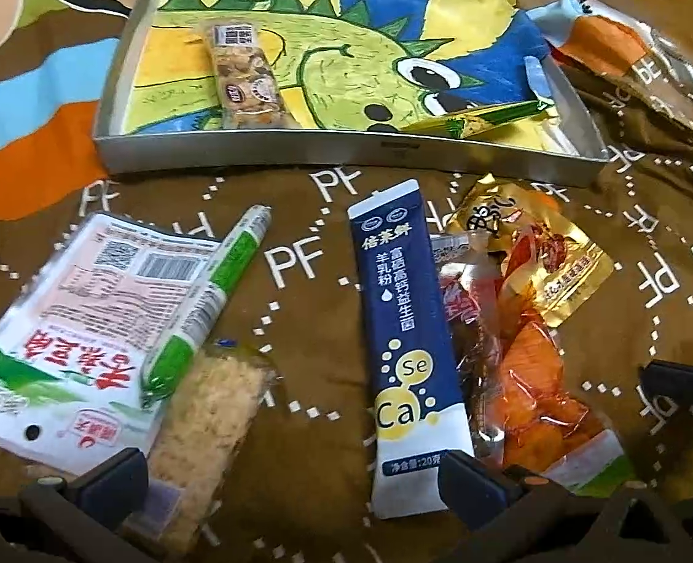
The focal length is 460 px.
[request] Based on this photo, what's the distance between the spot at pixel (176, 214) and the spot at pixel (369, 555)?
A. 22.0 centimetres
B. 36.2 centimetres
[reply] A. 22.0 centimetres
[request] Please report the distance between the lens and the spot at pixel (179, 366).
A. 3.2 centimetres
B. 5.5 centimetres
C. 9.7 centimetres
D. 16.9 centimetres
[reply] D. 16.9 centimetres
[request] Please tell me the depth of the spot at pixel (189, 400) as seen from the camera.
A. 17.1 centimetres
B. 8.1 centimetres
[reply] A. 17.1 centimetres
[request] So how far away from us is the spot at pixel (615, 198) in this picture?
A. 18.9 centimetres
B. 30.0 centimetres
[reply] B. 30.0 centimetres
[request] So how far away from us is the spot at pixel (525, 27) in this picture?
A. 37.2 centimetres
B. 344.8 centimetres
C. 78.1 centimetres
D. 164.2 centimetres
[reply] A. 37.2 centimetres
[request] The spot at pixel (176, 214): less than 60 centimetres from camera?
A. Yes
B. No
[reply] A. Yes
